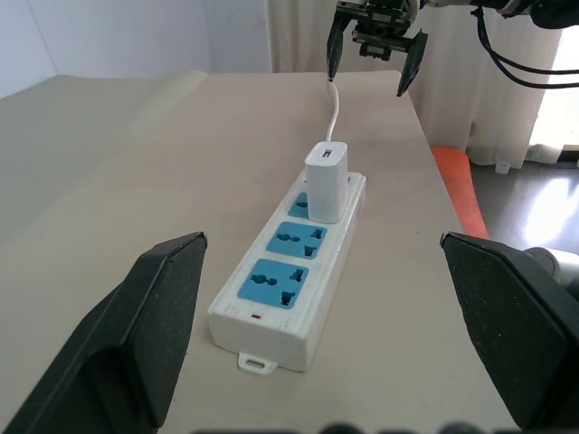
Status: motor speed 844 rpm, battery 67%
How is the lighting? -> Soft daylight, brighter at the right
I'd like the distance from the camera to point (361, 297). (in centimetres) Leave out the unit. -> 24.3
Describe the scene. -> A white power strip with blue sockets lies on a plain beige table, with a white USB charger plugged into it. Dark gripper fingers frame the view on both sides, and another black gripper hangs near the top. Pale curtains and a shiny floor are visible in the background.
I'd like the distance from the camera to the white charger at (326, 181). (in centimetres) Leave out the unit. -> 23.2
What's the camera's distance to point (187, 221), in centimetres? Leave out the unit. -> 32.7
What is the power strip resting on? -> The power strip is on the beige table.
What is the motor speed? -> 844 rpm
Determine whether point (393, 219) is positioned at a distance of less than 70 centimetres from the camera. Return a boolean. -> true
